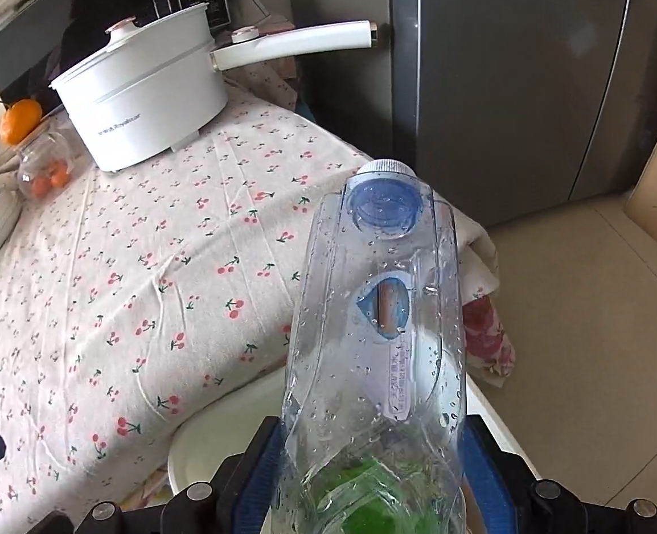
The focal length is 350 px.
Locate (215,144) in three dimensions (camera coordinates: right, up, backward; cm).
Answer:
(-13.8, 15.1, -39.4)

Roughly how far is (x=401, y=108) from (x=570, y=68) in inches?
11.57

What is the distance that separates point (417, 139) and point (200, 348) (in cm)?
36.7

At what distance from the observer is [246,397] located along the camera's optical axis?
0.748ft

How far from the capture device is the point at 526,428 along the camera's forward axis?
39.9 centimetres

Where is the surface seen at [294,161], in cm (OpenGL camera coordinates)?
(-3.4, 10.3, -32.9)

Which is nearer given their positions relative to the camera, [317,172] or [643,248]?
[317,172]

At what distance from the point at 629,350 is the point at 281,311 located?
0.61 m

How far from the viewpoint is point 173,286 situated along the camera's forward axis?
244 mm

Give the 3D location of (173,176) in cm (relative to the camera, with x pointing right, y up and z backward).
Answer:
(-17.7, 10.8, -36.6)

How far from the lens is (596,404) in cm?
39.6

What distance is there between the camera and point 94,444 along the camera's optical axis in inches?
6.72

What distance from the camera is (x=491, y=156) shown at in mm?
482

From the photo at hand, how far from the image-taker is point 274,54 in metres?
0.38

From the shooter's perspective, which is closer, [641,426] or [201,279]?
[201,279]

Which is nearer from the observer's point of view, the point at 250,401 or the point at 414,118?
the point at 250,401

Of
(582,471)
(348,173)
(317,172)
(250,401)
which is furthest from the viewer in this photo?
(582,471)

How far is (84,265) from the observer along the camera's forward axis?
30.1cm

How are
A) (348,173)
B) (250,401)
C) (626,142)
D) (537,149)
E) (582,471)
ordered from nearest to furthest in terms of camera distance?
1. (250,401)
2. (348,173)
3. (582,471)
4. (537,149)
5. (626,142)

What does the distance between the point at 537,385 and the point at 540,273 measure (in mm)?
231

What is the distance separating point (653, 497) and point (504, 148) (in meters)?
0.61

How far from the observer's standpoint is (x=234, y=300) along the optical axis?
22.5 cm

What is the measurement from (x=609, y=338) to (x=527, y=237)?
26.5 centimetres
